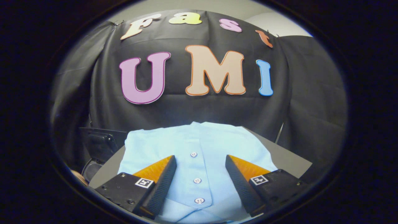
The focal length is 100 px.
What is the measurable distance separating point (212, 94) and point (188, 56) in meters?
0.252

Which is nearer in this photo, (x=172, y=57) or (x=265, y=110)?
(x=172, y=57)

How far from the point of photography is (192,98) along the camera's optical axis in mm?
491

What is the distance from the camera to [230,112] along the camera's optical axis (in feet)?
1.795

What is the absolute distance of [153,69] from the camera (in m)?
0.409

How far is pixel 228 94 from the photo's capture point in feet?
1.682

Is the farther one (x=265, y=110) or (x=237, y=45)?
(x=265, y=110)

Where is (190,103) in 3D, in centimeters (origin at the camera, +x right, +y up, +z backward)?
(-5.4, 6.8, -49.9)

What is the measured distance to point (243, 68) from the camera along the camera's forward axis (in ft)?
1.568

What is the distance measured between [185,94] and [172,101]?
0.080m

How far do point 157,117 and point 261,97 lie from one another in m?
0.625

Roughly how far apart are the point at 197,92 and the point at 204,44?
306mm

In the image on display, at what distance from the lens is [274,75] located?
0.526m

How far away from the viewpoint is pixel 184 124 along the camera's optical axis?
1.739ft

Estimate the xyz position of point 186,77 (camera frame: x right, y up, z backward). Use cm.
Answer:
(-6.8, 21.1, -45.0)

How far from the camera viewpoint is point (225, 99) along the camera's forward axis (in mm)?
519

